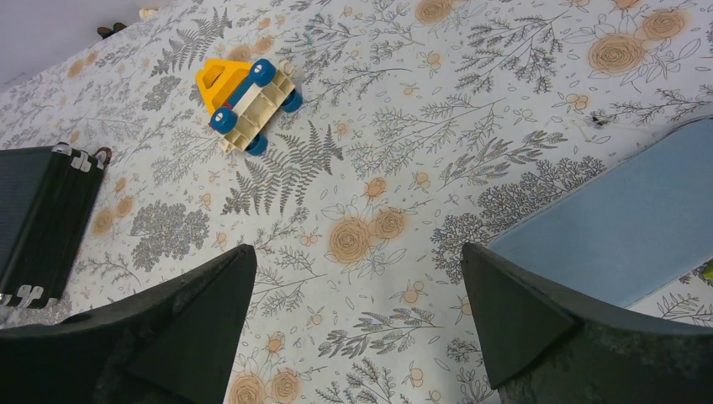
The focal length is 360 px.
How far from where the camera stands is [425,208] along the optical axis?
0.325 meters

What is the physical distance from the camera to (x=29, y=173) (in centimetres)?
47.0

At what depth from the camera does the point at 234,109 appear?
0.388 m

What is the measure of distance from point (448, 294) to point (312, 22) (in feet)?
1.203

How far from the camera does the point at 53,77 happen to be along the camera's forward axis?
2.200ft

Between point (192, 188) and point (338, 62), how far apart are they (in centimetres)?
23.1

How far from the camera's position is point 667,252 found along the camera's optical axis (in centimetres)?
22.6

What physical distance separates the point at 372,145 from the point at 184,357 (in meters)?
0.298

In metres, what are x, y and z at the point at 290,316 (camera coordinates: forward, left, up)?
(0.341, 0.065, -0.103)

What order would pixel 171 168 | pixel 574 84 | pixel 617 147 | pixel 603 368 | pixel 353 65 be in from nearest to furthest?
1. pixel 603 368
2. pixel 617 147
3. pixel 574 84
4. pixel 353 65
5. pixel 171 168

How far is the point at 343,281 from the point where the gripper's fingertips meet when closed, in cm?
19.0

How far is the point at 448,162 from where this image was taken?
1.083ft

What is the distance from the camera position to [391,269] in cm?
31.9

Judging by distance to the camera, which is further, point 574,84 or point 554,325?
point 574,84

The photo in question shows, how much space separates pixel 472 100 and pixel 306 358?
28.1 cm

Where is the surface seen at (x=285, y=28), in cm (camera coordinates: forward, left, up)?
(47.0, 9.7, 23.1)

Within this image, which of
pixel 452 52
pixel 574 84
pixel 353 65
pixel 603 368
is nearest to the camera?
pixel 603 368

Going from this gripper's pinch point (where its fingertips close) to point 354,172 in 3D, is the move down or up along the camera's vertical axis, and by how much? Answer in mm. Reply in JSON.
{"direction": "up", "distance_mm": 51}

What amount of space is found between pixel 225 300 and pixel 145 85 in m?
0.560

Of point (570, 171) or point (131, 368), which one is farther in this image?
point (570, 171)

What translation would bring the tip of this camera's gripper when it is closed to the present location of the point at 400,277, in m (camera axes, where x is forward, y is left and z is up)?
(0.164, -0.036, -0.043)

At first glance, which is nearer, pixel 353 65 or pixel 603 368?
pixel 603 368

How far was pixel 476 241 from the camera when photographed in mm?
299

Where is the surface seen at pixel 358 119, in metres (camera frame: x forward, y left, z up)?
(0.382, 0.001, 0.091)

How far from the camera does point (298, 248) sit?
1.183 ft

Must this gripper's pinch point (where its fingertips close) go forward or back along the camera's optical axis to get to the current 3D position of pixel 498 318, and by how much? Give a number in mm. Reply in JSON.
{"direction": "back", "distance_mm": 39}

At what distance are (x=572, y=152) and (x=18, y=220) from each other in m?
0.612
